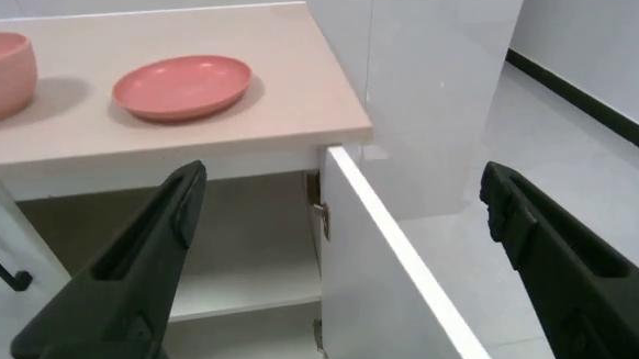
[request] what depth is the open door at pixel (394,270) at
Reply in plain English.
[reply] I'd say 284 mm.
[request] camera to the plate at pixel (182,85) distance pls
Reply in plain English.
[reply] The camera is 472 mm from the plate at pixel (182,85).
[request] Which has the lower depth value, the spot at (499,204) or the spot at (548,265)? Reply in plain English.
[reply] That's the spot at (548,265).
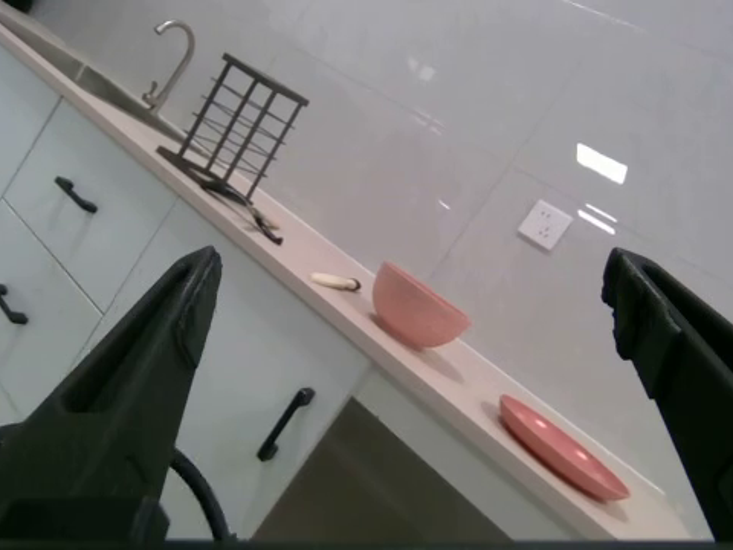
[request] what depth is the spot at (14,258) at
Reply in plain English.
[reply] I'd say 884 mm.
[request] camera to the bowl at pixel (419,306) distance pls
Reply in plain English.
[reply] The camera is 605 mm from the bowl at pixel (419,306).
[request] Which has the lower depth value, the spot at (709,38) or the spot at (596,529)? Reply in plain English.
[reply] That's the spot at (596,529).
